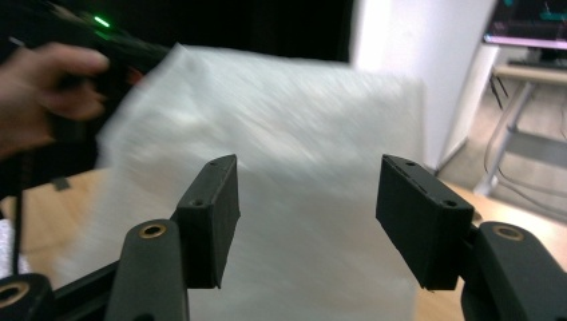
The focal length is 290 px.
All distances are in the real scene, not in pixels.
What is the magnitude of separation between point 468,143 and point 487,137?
12.11 inches

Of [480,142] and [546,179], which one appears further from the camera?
[480,142]

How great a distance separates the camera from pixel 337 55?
150.9 centimetres

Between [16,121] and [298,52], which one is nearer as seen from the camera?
[16,121]

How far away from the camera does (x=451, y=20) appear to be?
1.521m

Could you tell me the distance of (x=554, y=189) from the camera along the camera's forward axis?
1807 mm

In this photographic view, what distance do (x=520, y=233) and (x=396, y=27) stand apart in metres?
1.911

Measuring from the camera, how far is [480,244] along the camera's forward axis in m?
0.062

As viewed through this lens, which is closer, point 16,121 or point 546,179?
point 16,121

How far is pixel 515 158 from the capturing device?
2178 mm

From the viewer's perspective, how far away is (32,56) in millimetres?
215

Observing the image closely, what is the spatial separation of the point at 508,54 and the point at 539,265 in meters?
3.139

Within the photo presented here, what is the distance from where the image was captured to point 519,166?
6.763 ft

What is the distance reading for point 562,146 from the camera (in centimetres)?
147.3

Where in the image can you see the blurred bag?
(301, 134)

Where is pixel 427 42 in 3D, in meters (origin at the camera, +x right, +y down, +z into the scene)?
(0.812, -0.663, 1.624)

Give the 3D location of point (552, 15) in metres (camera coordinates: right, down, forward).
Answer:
(1.262, -0.676, 1.357)

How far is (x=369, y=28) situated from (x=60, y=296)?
2.014 meters
